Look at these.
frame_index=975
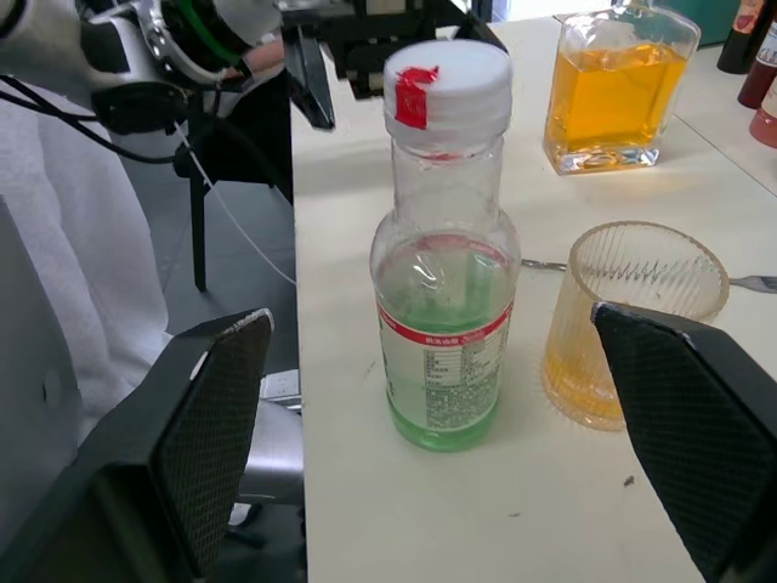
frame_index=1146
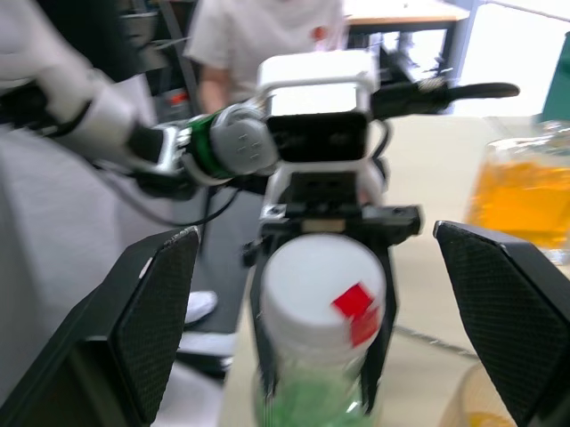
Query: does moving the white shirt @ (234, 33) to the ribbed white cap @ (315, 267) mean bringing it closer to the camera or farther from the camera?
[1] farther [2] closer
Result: [2]
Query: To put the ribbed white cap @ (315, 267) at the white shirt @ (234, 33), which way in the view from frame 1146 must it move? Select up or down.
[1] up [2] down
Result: [1]
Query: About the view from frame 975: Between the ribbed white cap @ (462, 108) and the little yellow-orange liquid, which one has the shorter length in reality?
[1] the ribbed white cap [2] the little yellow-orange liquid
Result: [1]
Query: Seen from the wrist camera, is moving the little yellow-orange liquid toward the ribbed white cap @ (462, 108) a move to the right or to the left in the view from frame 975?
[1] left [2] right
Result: [1]
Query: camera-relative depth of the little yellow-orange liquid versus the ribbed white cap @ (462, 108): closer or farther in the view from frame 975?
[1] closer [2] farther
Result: [2]
